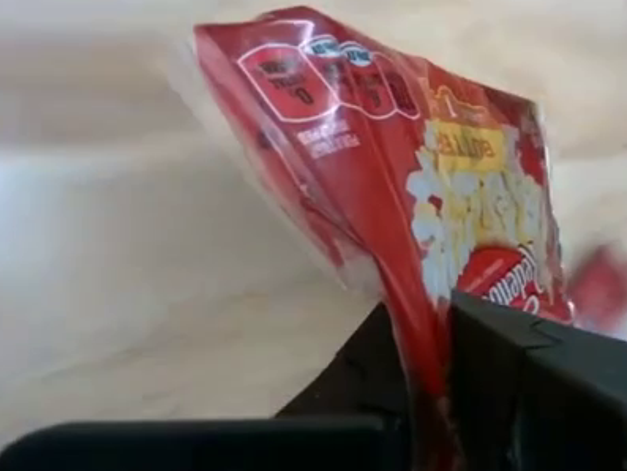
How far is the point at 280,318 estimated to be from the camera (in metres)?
0.181

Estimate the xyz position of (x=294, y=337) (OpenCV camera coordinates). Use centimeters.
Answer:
(-0.6, 3.6, 18.5)

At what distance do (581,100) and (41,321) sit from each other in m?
0.363

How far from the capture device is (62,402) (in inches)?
5.46

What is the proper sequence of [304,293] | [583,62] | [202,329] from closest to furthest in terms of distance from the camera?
[202,329], [304,293], [583,62]

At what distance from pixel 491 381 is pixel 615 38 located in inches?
17.73

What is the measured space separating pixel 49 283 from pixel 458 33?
8.82 inches

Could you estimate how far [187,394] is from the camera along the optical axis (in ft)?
0.522

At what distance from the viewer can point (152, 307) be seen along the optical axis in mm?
154

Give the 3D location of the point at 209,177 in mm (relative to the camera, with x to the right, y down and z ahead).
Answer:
(-33, -18, 168)

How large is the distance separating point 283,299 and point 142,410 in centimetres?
5.6

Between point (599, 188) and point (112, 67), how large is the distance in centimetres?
34.4

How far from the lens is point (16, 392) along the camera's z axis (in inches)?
5.24

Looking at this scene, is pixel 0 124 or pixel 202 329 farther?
pixel 202 329

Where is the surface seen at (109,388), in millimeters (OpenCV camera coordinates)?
(-54, 41, 146)

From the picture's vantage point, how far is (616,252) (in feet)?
1.224

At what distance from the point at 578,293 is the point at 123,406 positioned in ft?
0.965

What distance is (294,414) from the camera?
0.192 ft

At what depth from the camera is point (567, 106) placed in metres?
0.339

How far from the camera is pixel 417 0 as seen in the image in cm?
24.1

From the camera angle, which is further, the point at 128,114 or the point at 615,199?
the point at 615,199

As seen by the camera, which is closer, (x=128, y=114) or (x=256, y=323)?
(x=128, y=114)

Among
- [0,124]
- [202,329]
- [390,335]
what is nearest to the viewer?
[390,335]
